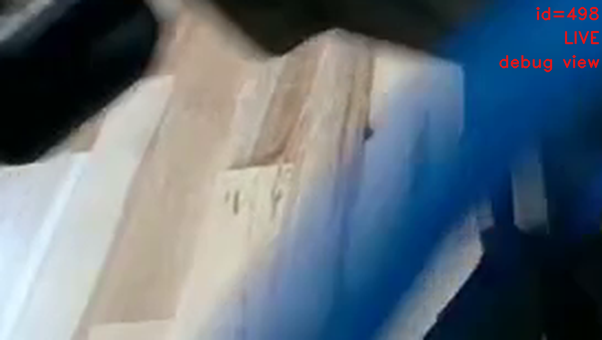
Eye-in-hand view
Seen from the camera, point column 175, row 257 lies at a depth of 368 millimeters.
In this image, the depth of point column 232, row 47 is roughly 451 millimeters.
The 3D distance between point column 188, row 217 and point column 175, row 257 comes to 23 millimeters.
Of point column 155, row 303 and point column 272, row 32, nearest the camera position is point column 272, row 32.
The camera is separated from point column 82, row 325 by 365 millimeters.
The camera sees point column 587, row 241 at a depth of 91 millimeters.
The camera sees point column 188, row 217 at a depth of 381 millimeters.
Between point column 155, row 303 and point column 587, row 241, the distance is 288 millimeters.
